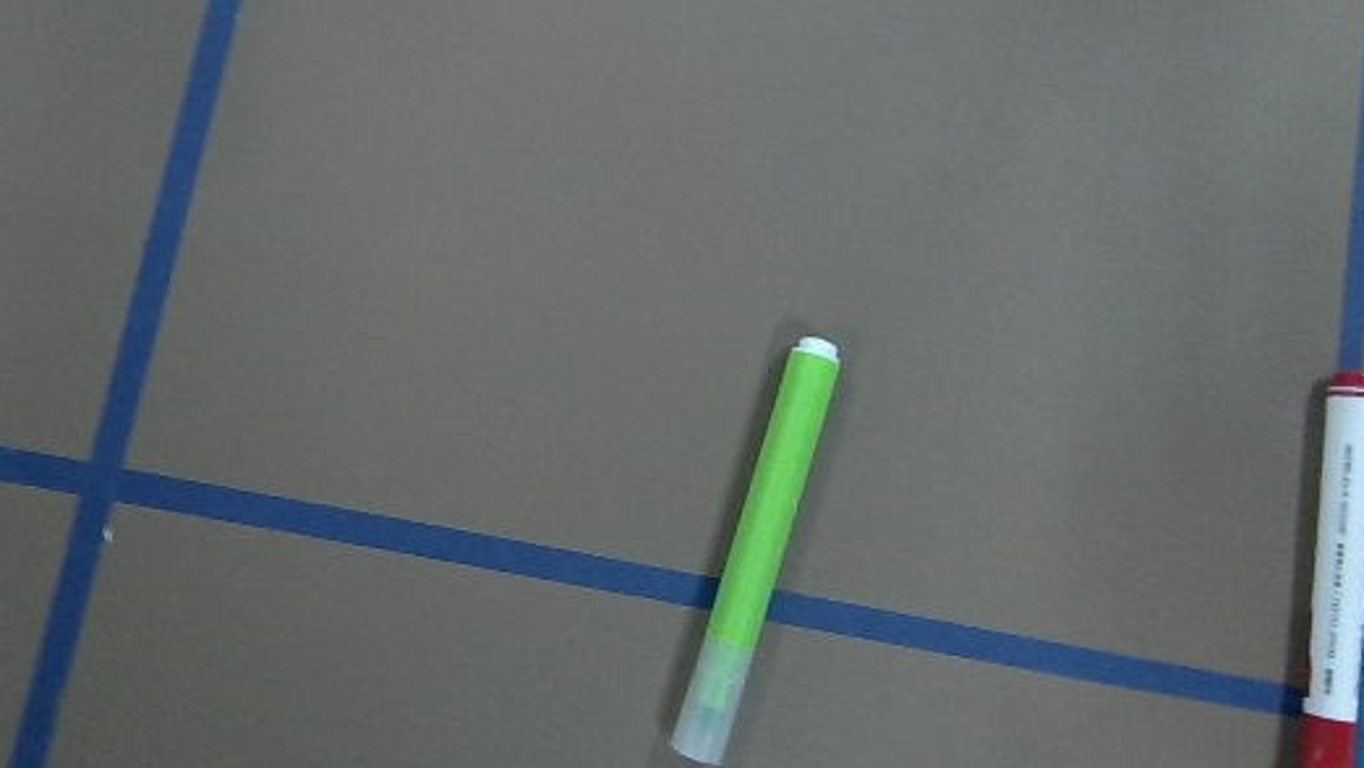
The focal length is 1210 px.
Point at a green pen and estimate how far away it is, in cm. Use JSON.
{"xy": [811, 367], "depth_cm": 36.4}
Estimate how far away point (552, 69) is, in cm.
38.9
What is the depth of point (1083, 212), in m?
0.406
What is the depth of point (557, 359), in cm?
37.7
